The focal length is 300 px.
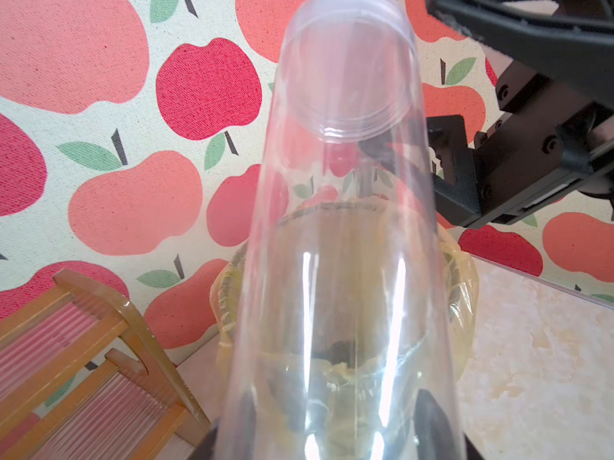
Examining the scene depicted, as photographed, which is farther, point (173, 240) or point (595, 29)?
point (173, 240)

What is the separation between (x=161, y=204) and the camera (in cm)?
50.4

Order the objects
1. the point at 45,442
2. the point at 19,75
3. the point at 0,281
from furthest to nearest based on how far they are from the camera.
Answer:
the point at 0,281, the point at 19,75, the point at 45,442

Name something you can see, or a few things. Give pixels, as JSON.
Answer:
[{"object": "tall slim tube", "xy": [347, 252]}]

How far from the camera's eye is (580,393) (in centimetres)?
39.7

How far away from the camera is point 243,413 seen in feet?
0.222

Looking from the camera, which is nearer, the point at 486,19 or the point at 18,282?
the point at 486,19

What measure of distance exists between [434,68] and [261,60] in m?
0.351

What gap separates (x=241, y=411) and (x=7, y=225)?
1.514ft

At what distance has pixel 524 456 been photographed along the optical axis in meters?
0.355

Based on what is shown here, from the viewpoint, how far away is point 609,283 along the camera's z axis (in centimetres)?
54.0

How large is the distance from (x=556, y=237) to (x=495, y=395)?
1.158 ft

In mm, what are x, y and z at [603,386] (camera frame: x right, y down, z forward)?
(440, 217, 397)

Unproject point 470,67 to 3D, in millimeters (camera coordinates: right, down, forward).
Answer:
(319, -295, 555)

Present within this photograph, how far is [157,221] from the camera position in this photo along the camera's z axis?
50.6 cm

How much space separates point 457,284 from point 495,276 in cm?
44.6

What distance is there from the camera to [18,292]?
406 millimetres

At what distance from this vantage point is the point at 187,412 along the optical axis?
1.061ft
